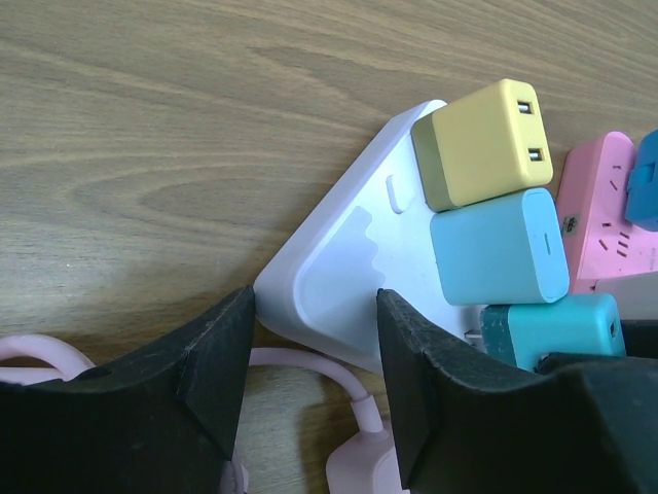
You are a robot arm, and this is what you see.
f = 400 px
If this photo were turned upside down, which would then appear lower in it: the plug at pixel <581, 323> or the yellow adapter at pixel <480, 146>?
The yellow adapter.
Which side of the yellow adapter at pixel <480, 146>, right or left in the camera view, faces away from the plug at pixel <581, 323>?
Left.
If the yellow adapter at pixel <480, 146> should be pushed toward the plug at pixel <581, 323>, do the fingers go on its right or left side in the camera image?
Left.
